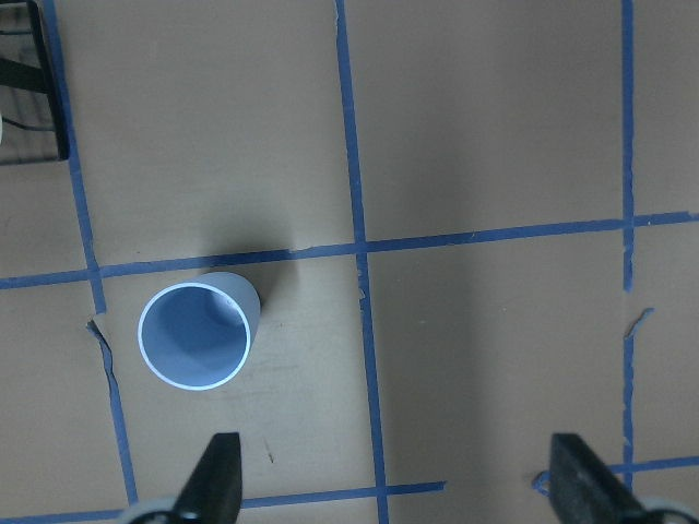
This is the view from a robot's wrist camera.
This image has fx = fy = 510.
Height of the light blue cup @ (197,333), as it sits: 3.8 inches
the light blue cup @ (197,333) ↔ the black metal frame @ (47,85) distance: 9.5 inches
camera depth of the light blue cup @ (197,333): 17.1 inches
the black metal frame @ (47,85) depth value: 16.5 inches
